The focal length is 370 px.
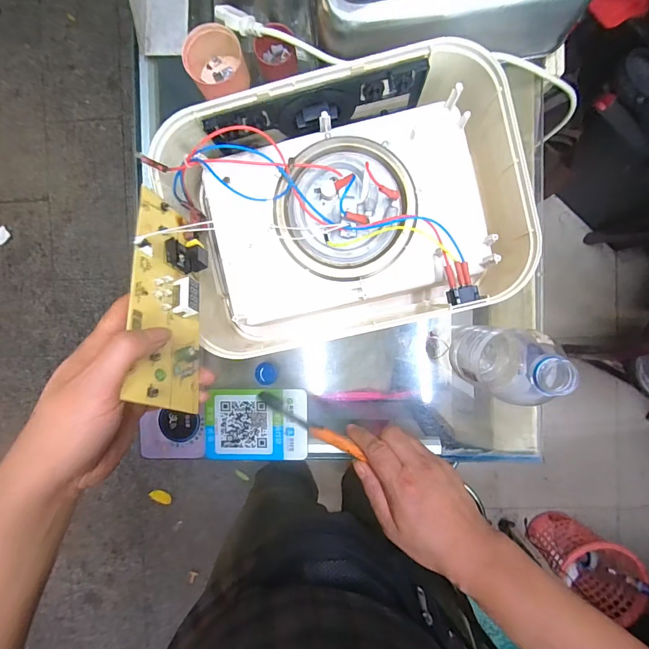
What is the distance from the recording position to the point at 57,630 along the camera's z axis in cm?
155.7

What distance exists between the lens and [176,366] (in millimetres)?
297

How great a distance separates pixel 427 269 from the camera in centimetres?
37.8

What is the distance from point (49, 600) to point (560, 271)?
8.177 feet

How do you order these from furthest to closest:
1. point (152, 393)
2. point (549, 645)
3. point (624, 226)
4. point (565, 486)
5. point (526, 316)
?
point (565, 486), point (624, 226), point (526, 316), point (549, 645), point (152, 393)

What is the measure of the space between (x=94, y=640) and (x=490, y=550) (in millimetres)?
2118

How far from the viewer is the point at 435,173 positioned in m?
0.370

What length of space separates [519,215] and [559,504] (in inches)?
60.59

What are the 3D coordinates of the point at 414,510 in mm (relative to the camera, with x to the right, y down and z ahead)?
(83, 172, 339)

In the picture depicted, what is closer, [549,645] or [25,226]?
[549,645]

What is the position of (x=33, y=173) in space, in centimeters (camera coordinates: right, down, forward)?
(-118.1, -61.4, 149.3)

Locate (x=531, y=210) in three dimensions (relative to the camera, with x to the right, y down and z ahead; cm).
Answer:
(18.6, -10.2, 33.0)

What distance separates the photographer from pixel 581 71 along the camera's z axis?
102.0cm

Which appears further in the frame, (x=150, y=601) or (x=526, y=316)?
(x=150, y=601)

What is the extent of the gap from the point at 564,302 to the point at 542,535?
0.888 metres

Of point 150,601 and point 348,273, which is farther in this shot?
point 150,601

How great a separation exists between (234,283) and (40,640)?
6.917ft

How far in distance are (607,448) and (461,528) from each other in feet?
5.184

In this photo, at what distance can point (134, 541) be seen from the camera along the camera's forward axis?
154.3cm

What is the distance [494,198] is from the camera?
0.389 meters

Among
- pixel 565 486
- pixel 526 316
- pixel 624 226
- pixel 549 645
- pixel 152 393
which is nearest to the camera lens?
pixel 152 393

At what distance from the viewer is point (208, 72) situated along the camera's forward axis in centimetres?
45.6

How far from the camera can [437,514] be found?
336mm
